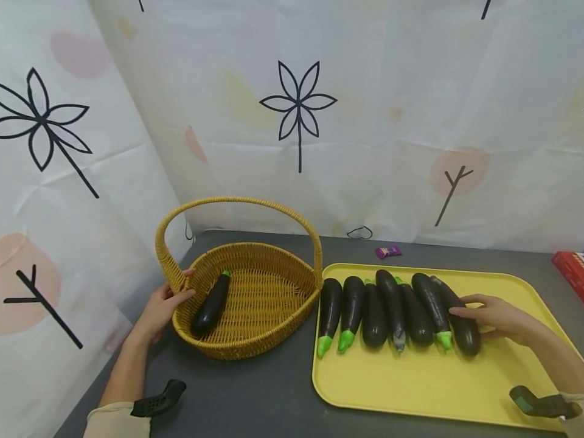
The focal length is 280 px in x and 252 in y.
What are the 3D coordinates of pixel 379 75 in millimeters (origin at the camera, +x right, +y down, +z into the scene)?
(149, -270, 475)

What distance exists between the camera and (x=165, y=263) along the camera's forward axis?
18.43 inches

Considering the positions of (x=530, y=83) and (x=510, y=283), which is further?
(x=510, y=283)

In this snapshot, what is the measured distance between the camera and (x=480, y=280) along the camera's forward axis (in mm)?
563

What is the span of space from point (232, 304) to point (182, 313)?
0.10m

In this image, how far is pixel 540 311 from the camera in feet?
1.67

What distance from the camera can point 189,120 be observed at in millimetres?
557

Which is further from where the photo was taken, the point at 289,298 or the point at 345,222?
the point at 345,222

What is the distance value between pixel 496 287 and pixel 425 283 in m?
0.14

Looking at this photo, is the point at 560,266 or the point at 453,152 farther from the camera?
the point at 560,266

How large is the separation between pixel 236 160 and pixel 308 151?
5.77 inches

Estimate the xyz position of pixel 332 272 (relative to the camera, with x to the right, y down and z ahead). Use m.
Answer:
(0.088, 0.128, 0.609)

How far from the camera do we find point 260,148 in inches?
21.86

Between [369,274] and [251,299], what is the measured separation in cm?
25.0

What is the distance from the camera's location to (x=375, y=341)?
47.6cm

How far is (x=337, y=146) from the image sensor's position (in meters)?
0.56

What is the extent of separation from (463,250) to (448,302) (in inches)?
9.33

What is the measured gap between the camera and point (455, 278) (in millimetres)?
571

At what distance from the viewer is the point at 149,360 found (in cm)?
49.2

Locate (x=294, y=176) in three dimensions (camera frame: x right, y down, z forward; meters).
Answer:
(0.005, -0.100, 0.599)

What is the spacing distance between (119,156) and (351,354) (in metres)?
0.57
